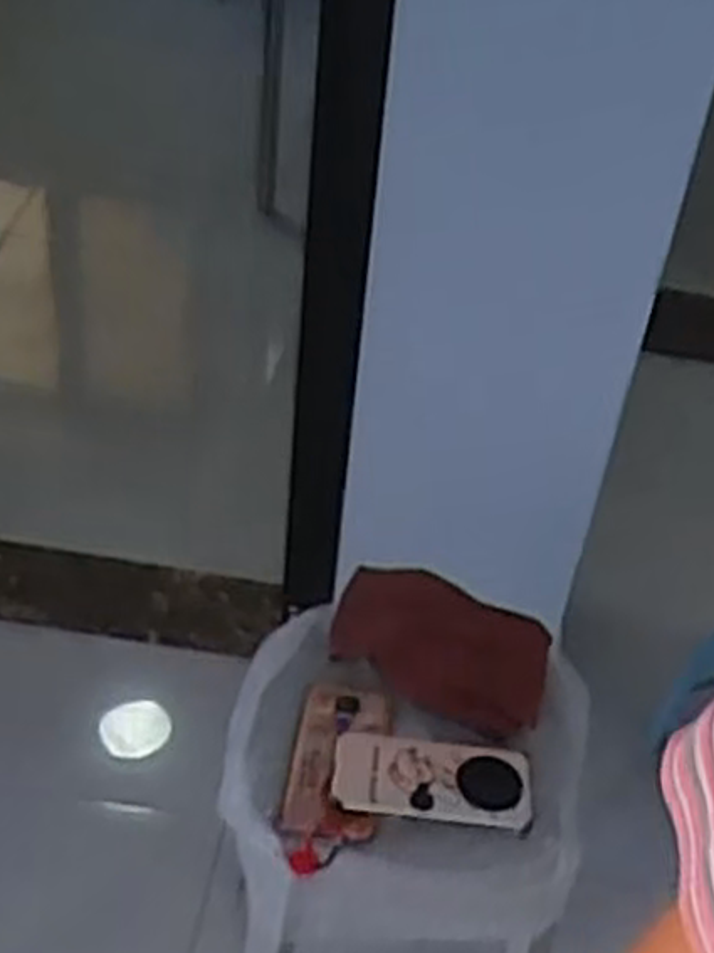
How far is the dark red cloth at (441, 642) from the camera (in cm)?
114.8
